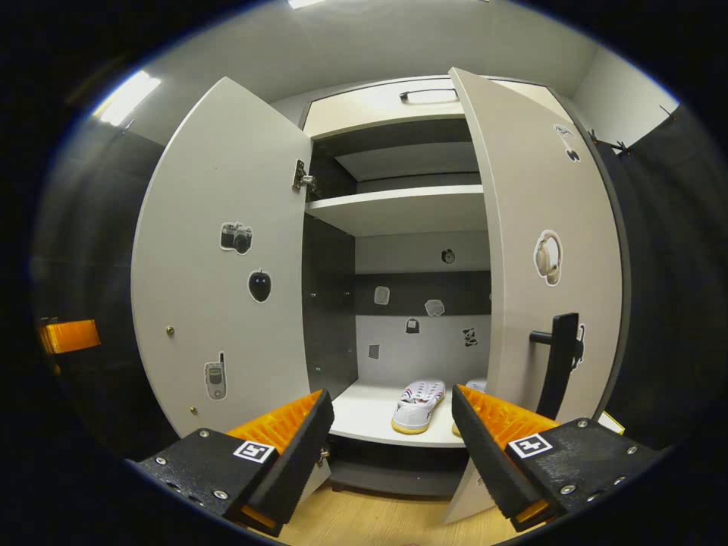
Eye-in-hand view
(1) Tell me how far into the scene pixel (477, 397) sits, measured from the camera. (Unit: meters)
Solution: About 0.115 meters.
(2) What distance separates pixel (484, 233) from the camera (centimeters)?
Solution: About 55.3 centimeters.
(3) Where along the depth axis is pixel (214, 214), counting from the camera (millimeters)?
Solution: About 221 millimeters.
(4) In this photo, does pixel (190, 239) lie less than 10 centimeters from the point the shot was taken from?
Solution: No.
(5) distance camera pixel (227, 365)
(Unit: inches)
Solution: About 9.2 inches.
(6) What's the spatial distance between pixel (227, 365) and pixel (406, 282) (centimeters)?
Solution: About 47.6 centimeters.
